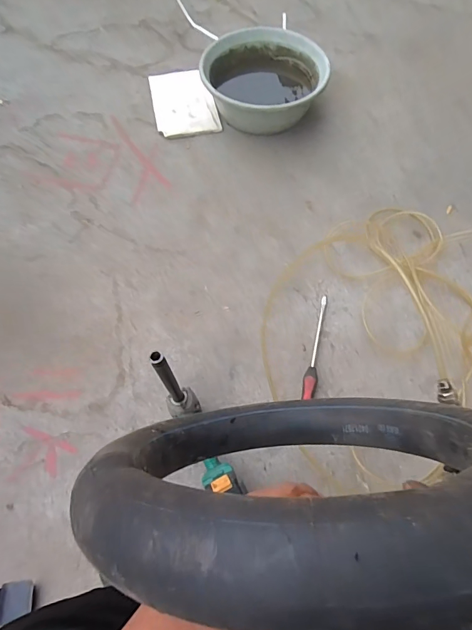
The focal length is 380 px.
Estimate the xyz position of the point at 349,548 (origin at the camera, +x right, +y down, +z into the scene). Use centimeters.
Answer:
(4.6, 9.4, 15.4)

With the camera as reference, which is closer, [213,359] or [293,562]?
[293,562]

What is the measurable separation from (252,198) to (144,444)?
0.846 meters

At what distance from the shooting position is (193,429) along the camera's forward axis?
1.370 ft

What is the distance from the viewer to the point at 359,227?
3.303 feet

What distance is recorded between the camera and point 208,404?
2.687 feet

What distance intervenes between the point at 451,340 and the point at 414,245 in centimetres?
30.3

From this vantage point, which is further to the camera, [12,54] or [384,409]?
[12,54]

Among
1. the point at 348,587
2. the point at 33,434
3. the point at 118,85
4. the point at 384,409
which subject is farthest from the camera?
the point at 118,85

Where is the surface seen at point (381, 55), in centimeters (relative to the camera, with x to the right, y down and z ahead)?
(50.1, -89.3, 131.5)

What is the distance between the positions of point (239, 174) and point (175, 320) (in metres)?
0.483

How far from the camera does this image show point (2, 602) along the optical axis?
673 mm

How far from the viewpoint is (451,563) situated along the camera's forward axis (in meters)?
0.150

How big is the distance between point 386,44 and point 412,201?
70.5 cm

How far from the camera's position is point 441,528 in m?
0.157

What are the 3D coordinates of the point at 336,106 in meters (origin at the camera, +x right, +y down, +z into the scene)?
(0.325, -0.674, 1.237)

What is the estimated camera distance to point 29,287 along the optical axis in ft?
3.087

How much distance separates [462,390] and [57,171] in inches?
46.64

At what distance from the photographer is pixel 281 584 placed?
0.151m

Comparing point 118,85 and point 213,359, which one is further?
point 118,85

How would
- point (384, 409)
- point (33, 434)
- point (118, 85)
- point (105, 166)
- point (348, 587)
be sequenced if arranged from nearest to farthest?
point (348, 587)
point (384, 409)
point (33, 434)
point (105, 166)
point (118, 85)

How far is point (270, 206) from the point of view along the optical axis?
1032 mm

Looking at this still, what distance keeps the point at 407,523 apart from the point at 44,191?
3.894 feet
